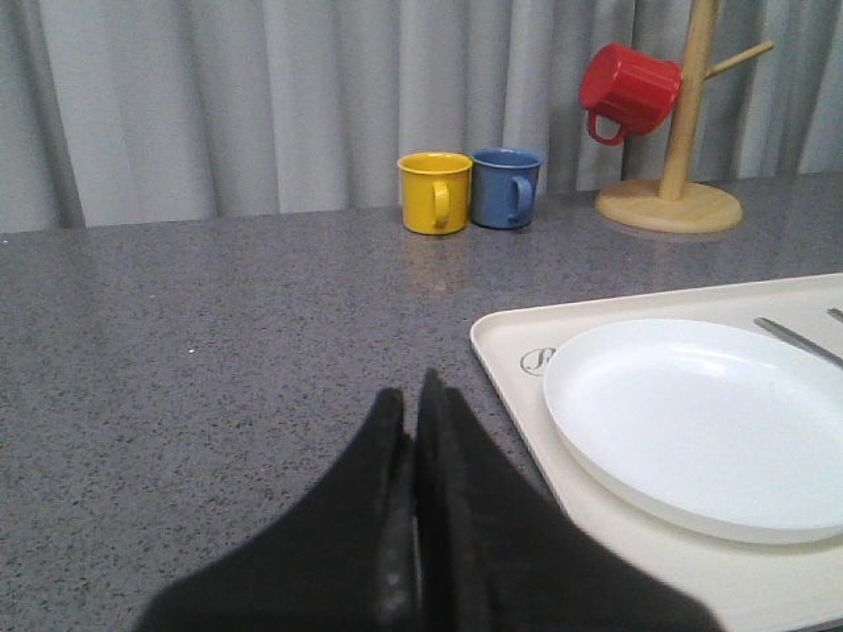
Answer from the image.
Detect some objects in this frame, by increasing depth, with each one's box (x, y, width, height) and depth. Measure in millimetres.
1. beige tray: [470, 274, 373, 358], 278 mm
2. white plate: [544, 319, 299, 225], 370 mm
3. metal utensil: [753, 317, 90, 52], 477 mm
4. red mug: [580, 43, 101, 102], 617 mm
5. yellow mug: [398, 151, 75, 83], 628 mm
6. gray curtain: [0, 0, 843, 232], 641 mm
7. blue mug: [470, 147, 73, 82], 646 mm
8. wooden mug rack: [595, 0, 178, 233], 707 mm

